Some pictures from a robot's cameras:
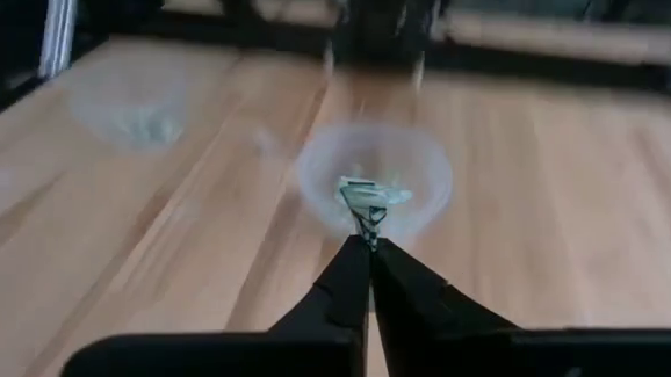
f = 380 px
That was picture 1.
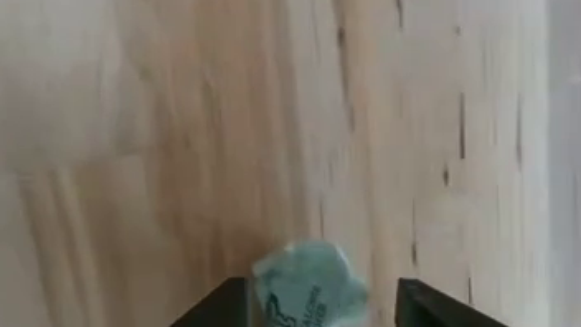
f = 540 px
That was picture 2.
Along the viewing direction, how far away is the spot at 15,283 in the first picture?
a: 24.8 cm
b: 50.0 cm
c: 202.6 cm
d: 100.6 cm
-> a
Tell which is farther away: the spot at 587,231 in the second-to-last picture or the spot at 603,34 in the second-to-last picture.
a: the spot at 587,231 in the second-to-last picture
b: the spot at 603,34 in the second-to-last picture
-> b
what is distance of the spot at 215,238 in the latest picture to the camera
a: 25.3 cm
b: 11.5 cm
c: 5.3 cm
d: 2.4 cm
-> b
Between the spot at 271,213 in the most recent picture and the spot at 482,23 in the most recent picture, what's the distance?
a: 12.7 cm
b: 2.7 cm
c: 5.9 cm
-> c
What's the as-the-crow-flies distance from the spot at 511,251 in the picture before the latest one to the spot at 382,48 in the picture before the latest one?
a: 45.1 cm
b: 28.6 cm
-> b
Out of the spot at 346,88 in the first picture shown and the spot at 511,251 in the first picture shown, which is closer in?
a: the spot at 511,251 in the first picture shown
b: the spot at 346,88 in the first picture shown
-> a
